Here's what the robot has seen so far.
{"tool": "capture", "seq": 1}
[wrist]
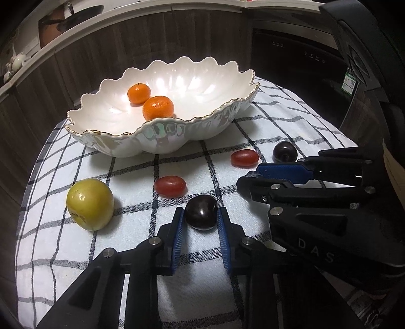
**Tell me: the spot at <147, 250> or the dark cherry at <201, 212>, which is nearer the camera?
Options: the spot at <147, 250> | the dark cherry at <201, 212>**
the spot at <147, 250>

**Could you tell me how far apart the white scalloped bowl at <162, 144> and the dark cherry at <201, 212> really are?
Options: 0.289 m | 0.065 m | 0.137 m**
0.065 m

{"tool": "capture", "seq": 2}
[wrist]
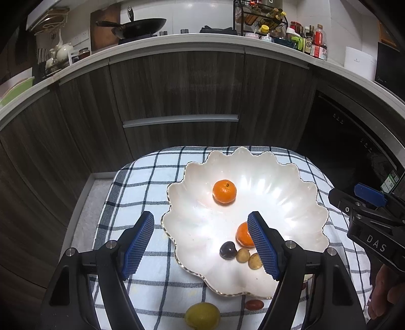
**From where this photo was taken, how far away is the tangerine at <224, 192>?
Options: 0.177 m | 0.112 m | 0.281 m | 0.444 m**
0.281 m

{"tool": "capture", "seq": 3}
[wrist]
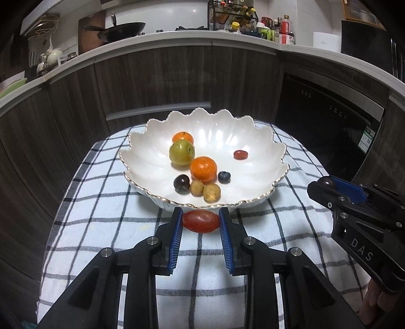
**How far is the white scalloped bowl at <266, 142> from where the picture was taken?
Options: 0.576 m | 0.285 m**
0.285 m

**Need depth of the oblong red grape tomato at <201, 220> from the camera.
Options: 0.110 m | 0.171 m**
0.110 m

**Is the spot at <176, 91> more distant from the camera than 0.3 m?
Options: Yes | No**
Yes

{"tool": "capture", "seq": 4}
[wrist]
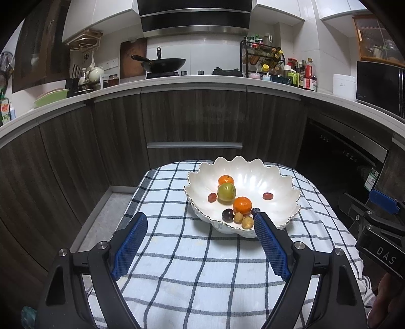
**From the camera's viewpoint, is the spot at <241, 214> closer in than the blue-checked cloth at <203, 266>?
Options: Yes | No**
No

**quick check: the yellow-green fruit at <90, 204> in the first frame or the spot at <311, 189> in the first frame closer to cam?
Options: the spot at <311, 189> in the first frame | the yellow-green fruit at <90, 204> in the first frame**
the spot at <311, 189> in the first frame

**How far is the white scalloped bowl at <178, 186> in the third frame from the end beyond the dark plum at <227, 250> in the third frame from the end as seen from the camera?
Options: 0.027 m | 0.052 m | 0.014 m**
0.052 m

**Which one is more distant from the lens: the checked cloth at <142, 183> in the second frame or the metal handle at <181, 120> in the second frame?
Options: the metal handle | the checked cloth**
the metal handle

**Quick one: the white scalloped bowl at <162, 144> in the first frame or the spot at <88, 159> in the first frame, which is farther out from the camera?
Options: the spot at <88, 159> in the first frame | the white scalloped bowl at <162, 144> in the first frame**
the spot at <88, 159> in the first frame

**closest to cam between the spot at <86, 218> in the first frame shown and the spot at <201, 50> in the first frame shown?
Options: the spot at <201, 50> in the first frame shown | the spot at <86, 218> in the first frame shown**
the spot at <86, 218> in the first frame shown

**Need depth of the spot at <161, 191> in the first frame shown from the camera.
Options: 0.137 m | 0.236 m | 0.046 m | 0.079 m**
0.137 m

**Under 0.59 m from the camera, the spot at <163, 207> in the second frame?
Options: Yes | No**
Yes

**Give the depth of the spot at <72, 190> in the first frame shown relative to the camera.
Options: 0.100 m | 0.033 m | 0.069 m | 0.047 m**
0.100 m

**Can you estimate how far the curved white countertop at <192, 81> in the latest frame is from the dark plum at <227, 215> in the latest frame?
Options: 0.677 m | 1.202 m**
0.677 m

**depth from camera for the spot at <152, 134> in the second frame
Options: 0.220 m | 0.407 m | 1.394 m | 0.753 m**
0.753 m

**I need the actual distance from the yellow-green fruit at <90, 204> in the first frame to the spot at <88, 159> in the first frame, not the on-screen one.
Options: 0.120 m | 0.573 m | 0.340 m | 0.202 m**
0.120 m

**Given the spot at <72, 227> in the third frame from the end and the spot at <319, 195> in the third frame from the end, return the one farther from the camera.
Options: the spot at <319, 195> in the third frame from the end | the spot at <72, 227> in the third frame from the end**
the spot at <72, 227> in the third frame from the end

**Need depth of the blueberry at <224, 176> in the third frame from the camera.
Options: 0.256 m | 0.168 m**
0.256 m

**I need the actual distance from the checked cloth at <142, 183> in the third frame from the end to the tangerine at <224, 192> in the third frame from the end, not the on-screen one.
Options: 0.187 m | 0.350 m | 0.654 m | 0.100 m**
0.187 m

